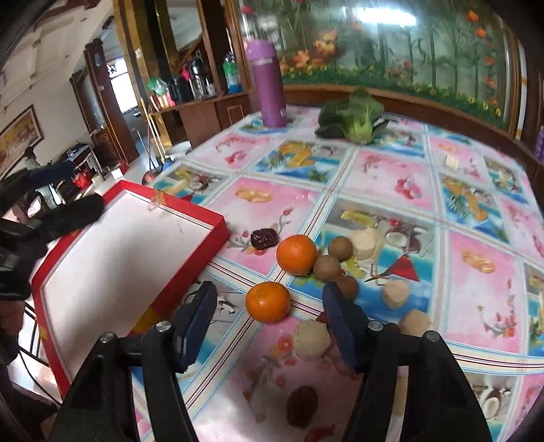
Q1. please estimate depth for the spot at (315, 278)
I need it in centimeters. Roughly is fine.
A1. about 17 centimetres

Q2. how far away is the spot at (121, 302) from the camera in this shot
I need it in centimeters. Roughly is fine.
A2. about 17 centimetres

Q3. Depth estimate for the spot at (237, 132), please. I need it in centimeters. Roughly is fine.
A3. about 45 centimetres

